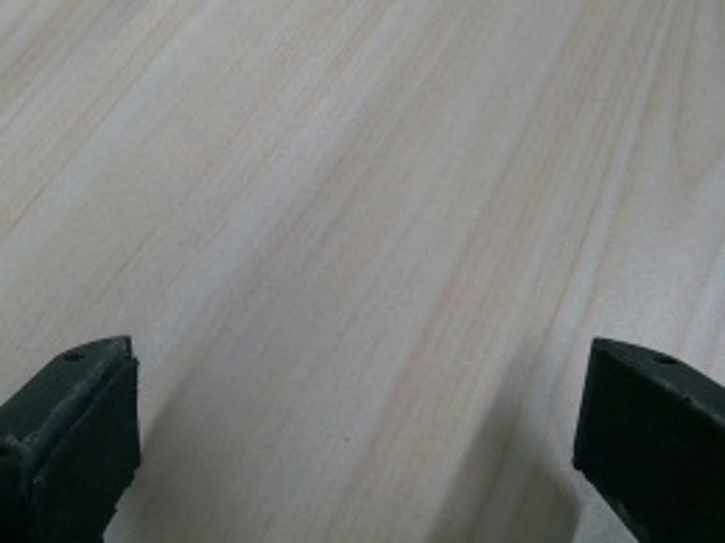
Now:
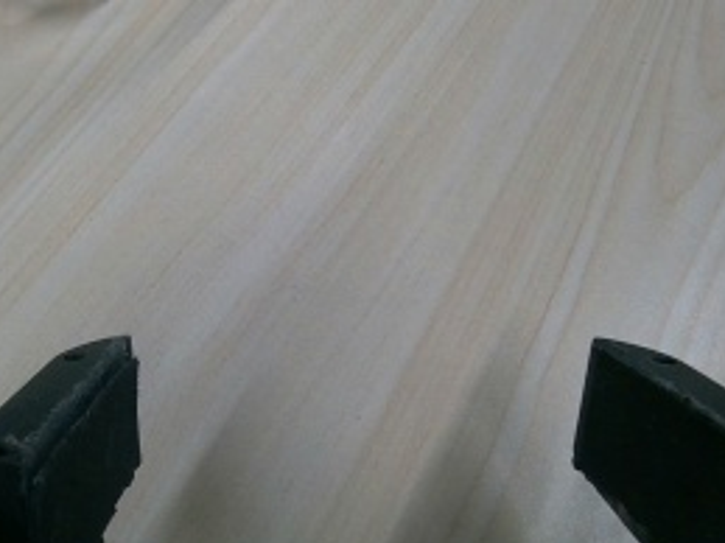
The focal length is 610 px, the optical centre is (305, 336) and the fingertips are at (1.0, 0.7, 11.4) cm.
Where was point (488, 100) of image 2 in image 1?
[487, 68]
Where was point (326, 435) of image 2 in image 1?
[310, 458]
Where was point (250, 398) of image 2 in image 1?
[222, 418]
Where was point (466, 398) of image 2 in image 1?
[469, 413]
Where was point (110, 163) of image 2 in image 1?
[57, 145]
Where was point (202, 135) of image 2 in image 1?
[163, 112]
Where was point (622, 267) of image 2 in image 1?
[641, 257]
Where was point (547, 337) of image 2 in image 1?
[558, 339]
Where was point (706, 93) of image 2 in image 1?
out of view
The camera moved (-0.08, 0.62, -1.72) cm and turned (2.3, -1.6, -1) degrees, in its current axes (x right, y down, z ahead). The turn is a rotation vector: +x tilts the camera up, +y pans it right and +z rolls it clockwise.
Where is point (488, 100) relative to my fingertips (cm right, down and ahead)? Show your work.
In image 1: (487, 68)
Lens distortion: small
With the camera's turn undone = (487, 68) rotated by (-2.3, 1.6, 1) degrees = (507, 98)
Disparity in x = 507 − 488 = 19 px
Pixels from centre = 507 − 305 = 202 px
Depth = (focal length × move right − pixels from centre × move ahead) ÷ disparity = (610 × (-0.08) − 202 × (-1.72)) ÷ 19 = (-48.8 − (-347.44)) ÷ 19 = 298.64 ÷ 19 = 15.7 cm
Right of the camera = (x − centre x) × depth ÷ focal length = (488 − 305) × 15.7 ÷ 610 = 4.7 cm
Down from the camera = (y − centre y) × depth ÷ focal length = (100 − 336) × 15.7 ÷ 610 = -6.1 cm
Offset = (right, down, depth) − fingertips = (4.7, -6.1, 15.7) − (1.0, 0.7, 11.4) = (3.7, -6.8, 4.3) cm
Between the fingers? no
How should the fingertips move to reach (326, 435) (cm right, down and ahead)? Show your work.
In image 1: (310, 458)
Lens distortion: small
With the camera's turn undone = (310, 458) rotated by (-2.3, 1.6, 1) degrees = (325, 484)
Disparity in y = 484 − 435 = 49 px
Pixels from centre = 484 − 336 = 148 px
Depth = (focal length × move down − pixels from centre × move ahead) ÷ disparity = (610 × 0.62 − 148 × (-1.72)) ÷ 49 = (378.2 − (-254.56)) ÷ 49 = 632.76 ÷ 49 = 12.9 cm
Right of the camera = (x − centre x) × depth ÷ focal length = (326 − 305) × 12.9 ÷ 610 = 0.4 cm
Down from the camera = (y − centre y) × depth ÷ focal length = (435 − 336) × 12.9 ÷ 610 = 2.1 cm
Offset = (right, down, depth) − fingertips = (0.4, 2.1, 12.9) − (1.0, 0.7, 11.4) = (-0.6, 1.4, 1.5) cm
Between the fingers? maybe
